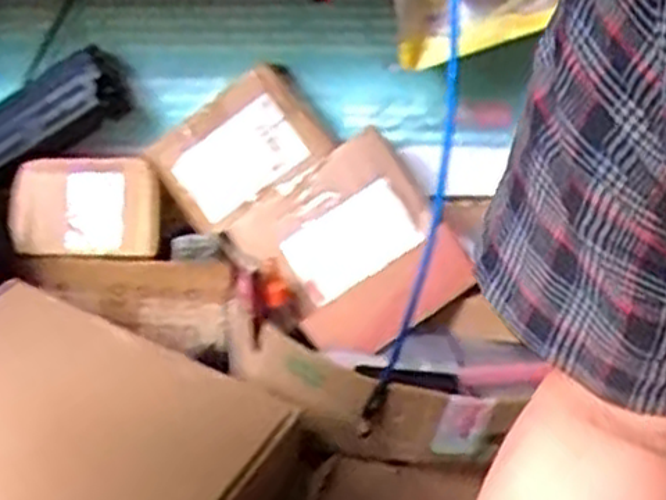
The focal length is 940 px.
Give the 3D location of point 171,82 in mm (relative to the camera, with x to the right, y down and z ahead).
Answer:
(-176, -182, 1025)

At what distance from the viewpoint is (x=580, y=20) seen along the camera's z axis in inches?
13.00

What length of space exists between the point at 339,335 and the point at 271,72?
0.905ft

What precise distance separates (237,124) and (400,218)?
0.19 meters

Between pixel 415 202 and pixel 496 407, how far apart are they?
0.760ft

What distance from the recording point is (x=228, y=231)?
38.83 inches

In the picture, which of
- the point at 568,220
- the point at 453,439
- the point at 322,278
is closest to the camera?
the point at 568,220

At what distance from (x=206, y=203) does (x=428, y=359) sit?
283 millimetres

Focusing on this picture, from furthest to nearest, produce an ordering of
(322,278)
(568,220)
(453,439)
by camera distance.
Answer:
(322,278) → (453,439) → (568,220)

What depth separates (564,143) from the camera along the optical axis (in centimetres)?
34.7

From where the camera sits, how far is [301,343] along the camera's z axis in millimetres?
898

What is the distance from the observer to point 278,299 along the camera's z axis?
919 millimetres

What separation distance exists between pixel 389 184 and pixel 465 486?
1.057ft

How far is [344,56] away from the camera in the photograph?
1020mm

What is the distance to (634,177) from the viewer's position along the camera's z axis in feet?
1.06

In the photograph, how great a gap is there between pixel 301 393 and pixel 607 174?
1.907 feet

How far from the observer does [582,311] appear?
1.225 feet

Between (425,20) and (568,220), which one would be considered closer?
(568,220)

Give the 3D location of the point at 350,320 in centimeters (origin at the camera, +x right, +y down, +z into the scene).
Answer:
(1.7, 6.9, 92.4)

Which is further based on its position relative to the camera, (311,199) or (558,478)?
(311,199)

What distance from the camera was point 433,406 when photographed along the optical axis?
83.8cm

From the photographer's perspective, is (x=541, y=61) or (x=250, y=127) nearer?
(x=541, y=61)

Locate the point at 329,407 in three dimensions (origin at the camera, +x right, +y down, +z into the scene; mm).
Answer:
(-3, 146, 867)
